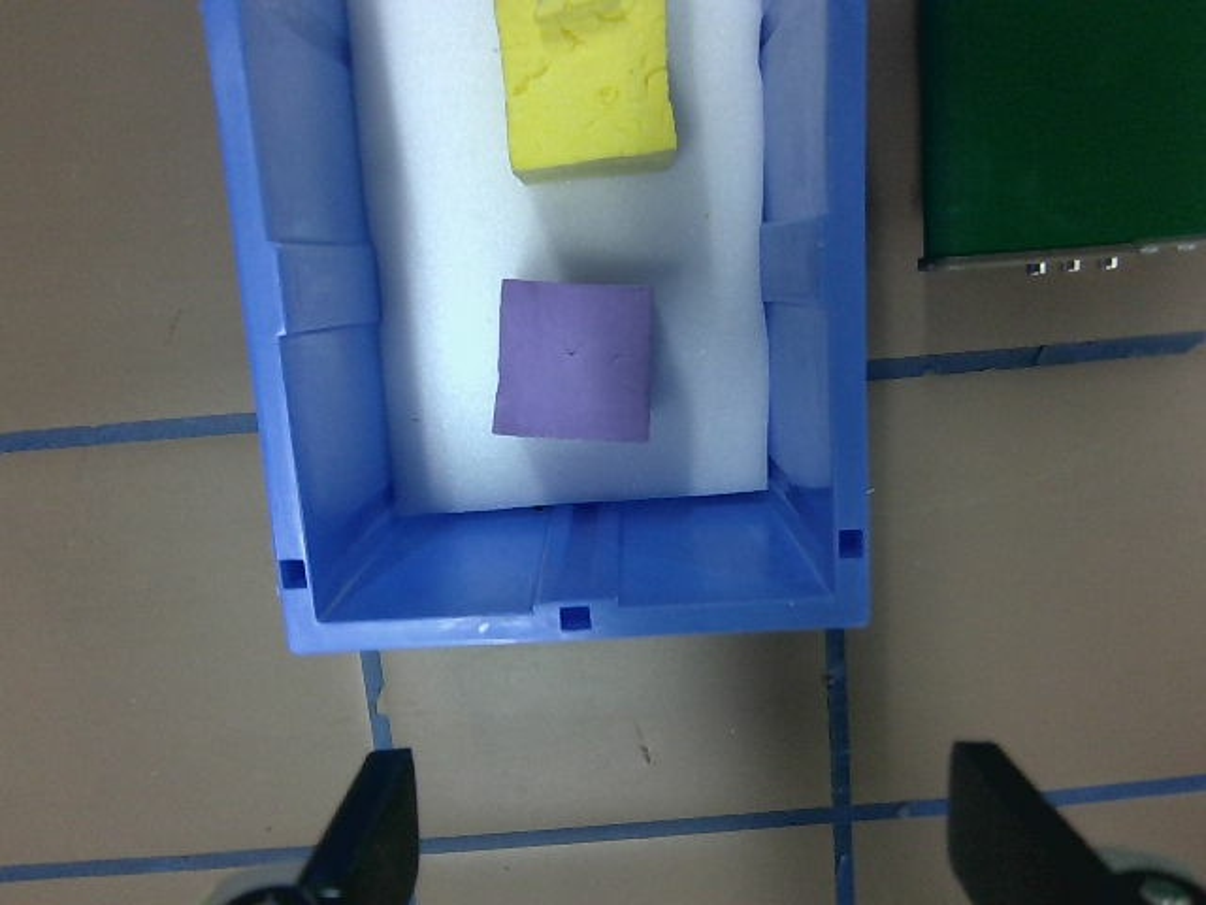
Query: What is the depth value of the purple block at 573,359 (cm)?
Result: 33.6 cm
Query: The purple block at 573,359 width (cm)?
Result: 5.9 cm
Query: From this vantage point, how far off is the yellow block at 585,85 (cm)?
Result: 31.1 cm
